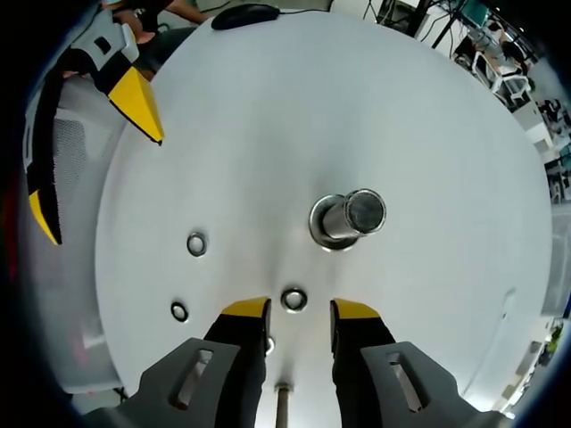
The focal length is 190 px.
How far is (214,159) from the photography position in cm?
13.8

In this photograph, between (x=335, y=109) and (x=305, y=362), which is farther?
(x=335, y=109)

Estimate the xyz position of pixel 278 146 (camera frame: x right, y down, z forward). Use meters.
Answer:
(-0.010, -0.054, 0.138)

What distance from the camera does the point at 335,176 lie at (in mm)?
135

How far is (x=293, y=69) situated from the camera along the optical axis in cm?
14.9

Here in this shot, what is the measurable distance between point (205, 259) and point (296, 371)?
0.12 m

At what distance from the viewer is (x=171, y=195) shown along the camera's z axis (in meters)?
0.14

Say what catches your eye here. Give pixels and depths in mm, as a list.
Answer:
- small washer (293, 299): 125 mm
- large bolt (348, 217): 68 mm

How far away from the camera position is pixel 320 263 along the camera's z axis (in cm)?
12.8

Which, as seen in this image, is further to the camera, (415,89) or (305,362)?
(415,89)

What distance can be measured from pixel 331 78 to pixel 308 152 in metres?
0.09

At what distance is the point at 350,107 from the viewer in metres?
0.14

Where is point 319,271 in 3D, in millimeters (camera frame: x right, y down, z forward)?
(20, 38, 127)

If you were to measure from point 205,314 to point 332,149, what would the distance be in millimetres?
163

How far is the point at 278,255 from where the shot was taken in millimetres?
129

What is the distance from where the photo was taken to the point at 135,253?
0.13m

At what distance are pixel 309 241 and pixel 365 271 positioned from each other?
48 millimetres

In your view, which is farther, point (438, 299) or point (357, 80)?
point (357, 80)
